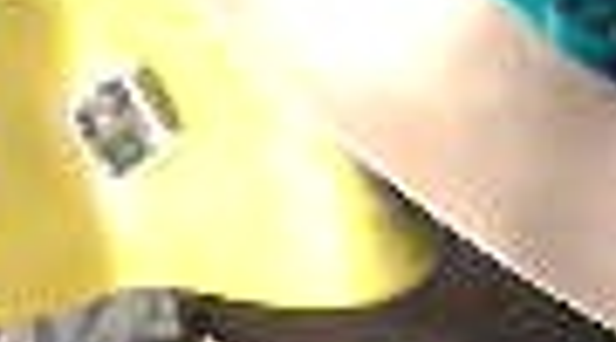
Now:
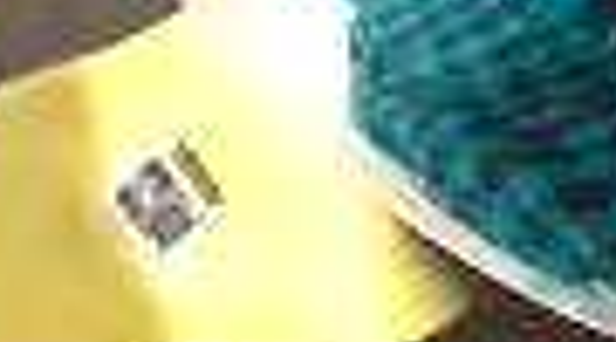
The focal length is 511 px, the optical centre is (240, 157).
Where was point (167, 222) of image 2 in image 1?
[123, 146]
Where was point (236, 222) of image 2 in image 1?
[194, 152]
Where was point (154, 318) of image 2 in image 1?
[101, 245]
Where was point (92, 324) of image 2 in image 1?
[35, 244]
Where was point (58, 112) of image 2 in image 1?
[19, 19]
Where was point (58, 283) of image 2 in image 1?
[4, 199]
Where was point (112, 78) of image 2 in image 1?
out of view
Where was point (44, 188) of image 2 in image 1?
[1, 98]
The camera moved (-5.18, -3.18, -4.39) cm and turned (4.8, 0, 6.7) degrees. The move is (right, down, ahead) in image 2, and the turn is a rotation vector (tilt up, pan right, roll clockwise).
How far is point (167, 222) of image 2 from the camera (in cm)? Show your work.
Match in image 1: (123, 146)
Lens distortion: small
Without the rotation = (123, 146) rotated by (-4.8, 0, -6.7) degrees = (125, 203)
Shift in x = 125 - 167 = -42 px
Pixels from centre = 125 - 240 = -115 px
Depth = (focal length × move right - pixels from centre × move ahead) / shift = (511 × (-5.18) - (-115) × (-4.39)) / (-42) = (-2646.98 - 504.85) / (-42) = -3151.83 / (-42) = 75.0 cm
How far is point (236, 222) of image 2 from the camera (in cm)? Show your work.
Match in image 1: (194, 152)
Lens distortion: small
Without the rotation = (194, 152) rotated by (-4.8, 0, -6.7) degrees = (196, 200)
Shift in x = 196 - 236 = -40 px
Pixels from centre = 196 - 240 = -44 px
Depth = (focal length × move right - pixels from centre × move ahead) / shift = (511 × (-5.18) - (-44) × (-4.39)) / (-40) = (-2646.98 - 193.16) / (-40) = -2840.14 / (-40) = 71.0 cm
